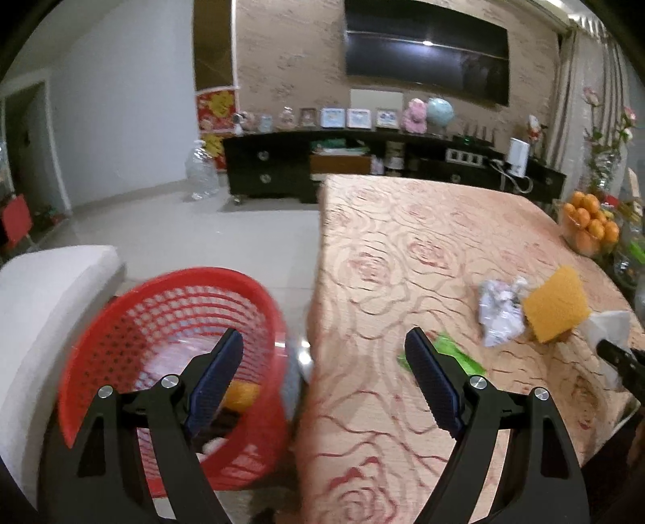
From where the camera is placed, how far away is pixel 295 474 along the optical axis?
149 millimetres

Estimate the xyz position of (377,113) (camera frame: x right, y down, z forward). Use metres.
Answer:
(0.308, -0.867, 1.180)

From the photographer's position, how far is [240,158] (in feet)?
4.161

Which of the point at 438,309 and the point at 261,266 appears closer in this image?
the point at 438,309

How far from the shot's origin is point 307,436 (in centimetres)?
15.6

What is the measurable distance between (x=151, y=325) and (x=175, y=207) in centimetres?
165.6

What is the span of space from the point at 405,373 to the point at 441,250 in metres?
0.220

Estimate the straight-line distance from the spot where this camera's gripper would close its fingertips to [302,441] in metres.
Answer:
0.098

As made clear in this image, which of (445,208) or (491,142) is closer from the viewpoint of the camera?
(445,208)

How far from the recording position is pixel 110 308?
179 millimetres

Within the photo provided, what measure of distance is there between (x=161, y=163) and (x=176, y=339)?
7.061 ft

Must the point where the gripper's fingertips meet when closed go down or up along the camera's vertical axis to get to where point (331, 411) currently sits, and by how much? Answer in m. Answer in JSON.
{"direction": "down", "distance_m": 0.076}

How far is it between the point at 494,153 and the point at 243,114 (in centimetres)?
151.2

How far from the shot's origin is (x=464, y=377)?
7.2cm

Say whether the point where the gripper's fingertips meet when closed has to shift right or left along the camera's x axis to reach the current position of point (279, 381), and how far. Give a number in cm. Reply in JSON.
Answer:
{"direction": "left", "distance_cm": 2.2}

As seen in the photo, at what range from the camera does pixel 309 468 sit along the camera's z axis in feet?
0.439

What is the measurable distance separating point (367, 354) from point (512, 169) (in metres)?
1.614

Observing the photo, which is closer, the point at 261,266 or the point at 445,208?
the point at 445,208

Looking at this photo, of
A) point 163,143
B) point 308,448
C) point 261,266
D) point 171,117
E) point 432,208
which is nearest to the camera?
point 308,448

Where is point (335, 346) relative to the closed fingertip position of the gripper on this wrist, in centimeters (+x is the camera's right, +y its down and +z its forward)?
(1.2, 3.7, 9.2)

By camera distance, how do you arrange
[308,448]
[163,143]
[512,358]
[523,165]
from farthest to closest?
[163,143]
[523,165]
[512,358]
[308,448]

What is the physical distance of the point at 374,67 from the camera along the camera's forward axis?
1152mm

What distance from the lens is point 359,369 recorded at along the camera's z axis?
0.662 ft

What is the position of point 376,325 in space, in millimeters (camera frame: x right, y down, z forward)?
(54, 56, 241)

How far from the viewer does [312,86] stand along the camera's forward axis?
1358 millimetres

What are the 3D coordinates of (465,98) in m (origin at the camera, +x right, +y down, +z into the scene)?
(1.028, -1.224, 1.270)

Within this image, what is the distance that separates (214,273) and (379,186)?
46.5 cm
